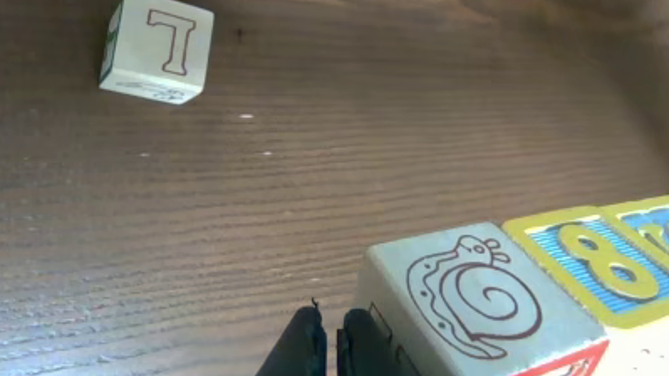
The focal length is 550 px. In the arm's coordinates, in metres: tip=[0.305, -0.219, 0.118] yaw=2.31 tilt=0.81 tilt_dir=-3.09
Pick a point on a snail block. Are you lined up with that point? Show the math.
Snail block: at (495, 343)
Where the gripper would land if lowered vertically: (328, 337)
Error right in the picture ~ 0.010 m
Error up in the picture ~ 0.002 m
Picture right, in the arm's axes = (cos(yaw), sin(yaw)) = (cos(2.31), sin(2.31)) = (-0.674, 0.739)
Picture up, in the arm's axes = (-sin(yaw), cos(yaw)) = (-0.739, -0.674)
Move = error right * picture right + error up * picture up = 0.010 * (-0.674, 0.739) + 0.002 * (-0.739, -0.674) = (-0.008, 0.006) m
Goal = tip + move = (0.305, -0.219) + (-0.008, 0.006) = (0.297, -0.213) m
Distance to move = sqrt((-0.008)**2 + 0.006**2) = 0.010 m
Lined up (within 0.02 m)? 0.010 < 0.02, so yes
